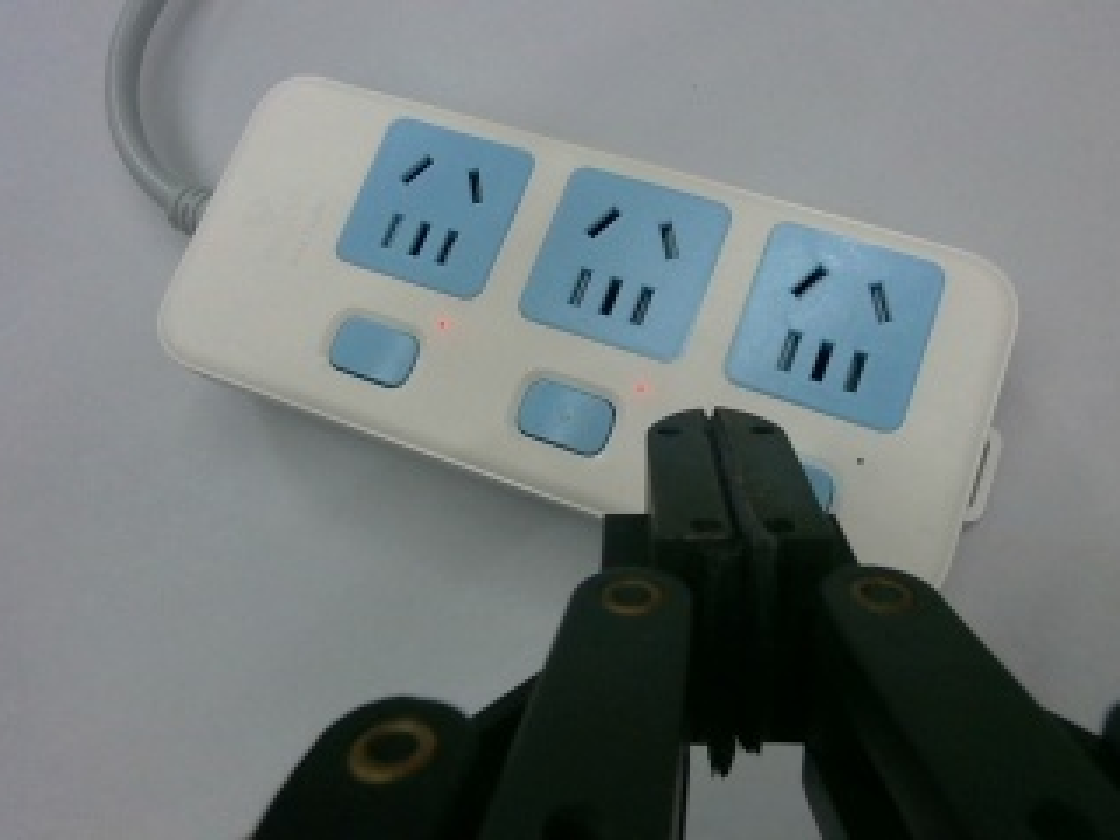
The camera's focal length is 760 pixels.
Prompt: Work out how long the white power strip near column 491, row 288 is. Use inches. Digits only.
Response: 6.6

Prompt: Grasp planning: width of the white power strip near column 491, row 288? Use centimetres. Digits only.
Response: 6.9

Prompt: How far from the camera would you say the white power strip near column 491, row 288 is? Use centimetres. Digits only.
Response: 15.2

